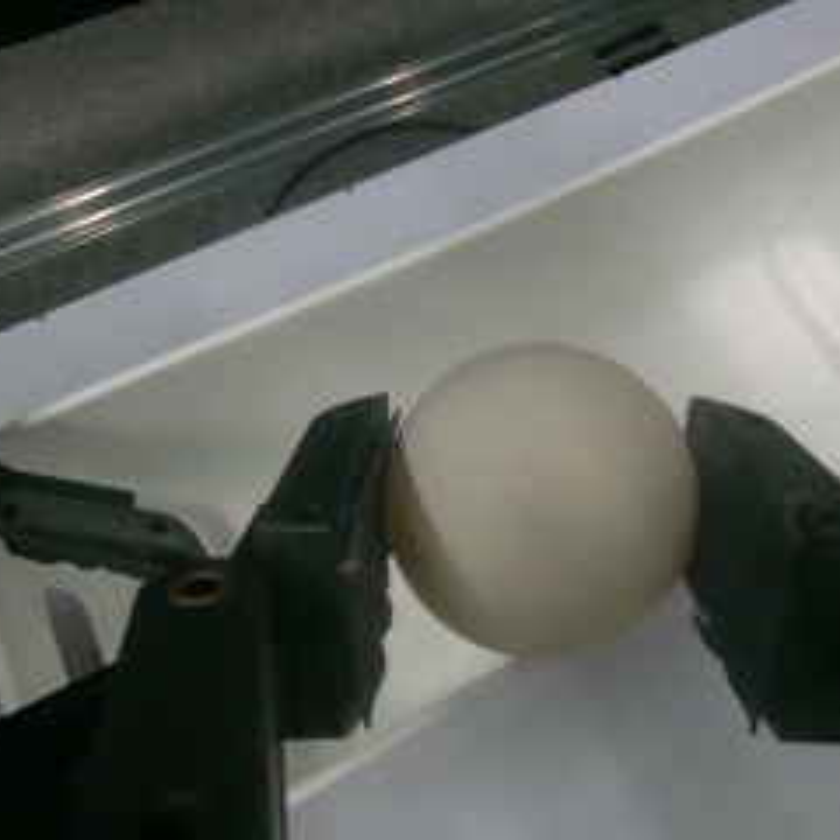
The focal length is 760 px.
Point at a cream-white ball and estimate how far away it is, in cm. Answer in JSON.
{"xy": [544, 523], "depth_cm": 8.7}
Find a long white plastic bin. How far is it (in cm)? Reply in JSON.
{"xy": [701, 229], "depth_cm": 24.9}
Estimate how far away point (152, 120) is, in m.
1.22
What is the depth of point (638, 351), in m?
0.27
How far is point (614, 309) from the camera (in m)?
0.27
